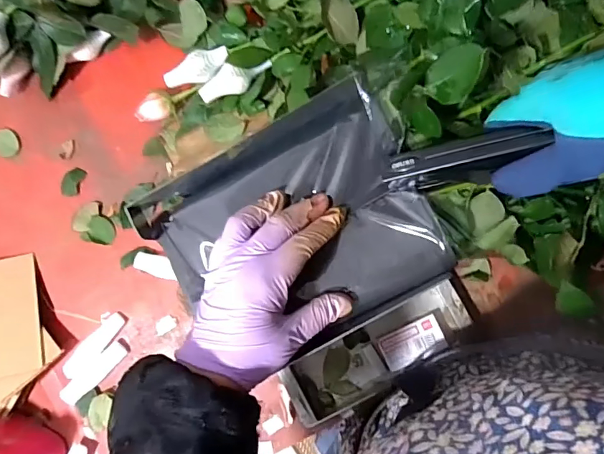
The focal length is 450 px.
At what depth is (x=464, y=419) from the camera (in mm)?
286

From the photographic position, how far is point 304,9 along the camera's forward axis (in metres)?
0.477

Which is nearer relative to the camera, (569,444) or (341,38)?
(569,444)

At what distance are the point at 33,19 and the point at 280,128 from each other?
1.169 ft

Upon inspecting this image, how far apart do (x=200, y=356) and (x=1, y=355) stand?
1.152ft

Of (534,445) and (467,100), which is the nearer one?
(534,445)

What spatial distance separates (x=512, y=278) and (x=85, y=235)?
1.607 feet

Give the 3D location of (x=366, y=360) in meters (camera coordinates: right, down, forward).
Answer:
(0.071, 0.147, 0.498)

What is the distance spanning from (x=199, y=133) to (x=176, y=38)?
118 millimetres

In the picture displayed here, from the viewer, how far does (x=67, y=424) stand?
53.9 centimetres

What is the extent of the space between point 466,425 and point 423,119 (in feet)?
0.727

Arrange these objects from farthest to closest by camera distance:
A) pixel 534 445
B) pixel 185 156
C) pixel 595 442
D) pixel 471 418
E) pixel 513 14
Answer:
1. pixel 185 156
2. pixel 513 14
3. pixel 471 418
4. pixel 534 445
5. pixel 595 442

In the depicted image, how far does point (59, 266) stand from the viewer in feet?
1.801

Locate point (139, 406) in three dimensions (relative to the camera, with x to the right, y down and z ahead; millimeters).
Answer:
(-102, 113, 285)

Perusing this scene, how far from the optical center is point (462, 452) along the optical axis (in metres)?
0.256

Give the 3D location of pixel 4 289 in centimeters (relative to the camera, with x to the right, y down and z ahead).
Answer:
(-35.3, 7.5, 53.9)

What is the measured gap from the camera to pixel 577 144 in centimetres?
27.4

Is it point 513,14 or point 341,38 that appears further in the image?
point 341,38

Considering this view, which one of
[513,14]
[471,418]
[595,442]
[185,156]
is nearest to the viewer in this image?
[595,442]

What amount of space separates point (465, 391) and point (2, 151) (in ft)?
1.919

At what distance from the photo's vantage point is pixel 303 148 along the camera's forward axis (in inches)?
14.35

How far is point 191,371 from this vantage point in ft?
0.950

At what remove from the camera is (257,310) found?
30.6 cm
